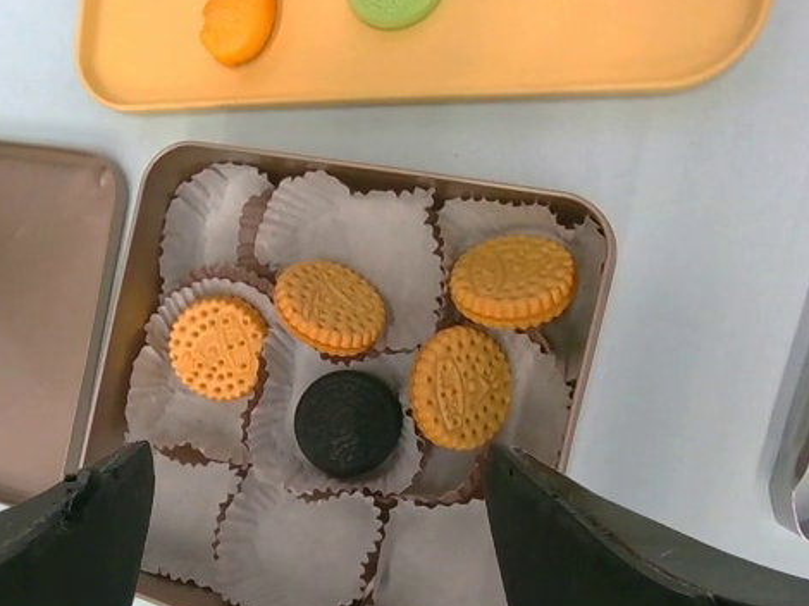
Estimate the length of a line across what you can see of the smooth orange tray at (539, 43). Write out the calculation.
Real size ~ 30.4 cm
Edge pixels: (78, 39), (754, 39)
Size in pixels = 754 - 78 = 676 px
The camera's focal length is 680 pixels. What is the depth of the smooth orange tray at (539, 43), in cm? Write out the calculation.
Depth = focal length * real size / size in pixels = 680 * 30.4 / 676 = 30.6 cm
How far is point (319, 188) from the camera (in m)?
0.28
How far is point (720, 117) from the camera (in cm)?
26.1
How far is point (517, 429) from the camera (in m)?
0.26
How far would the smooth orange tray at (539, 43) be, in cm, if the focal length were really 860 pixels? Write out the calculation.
Depth = focal length * real size / size in pixels = 860 * 30.4 / 676 = 38.7 cm
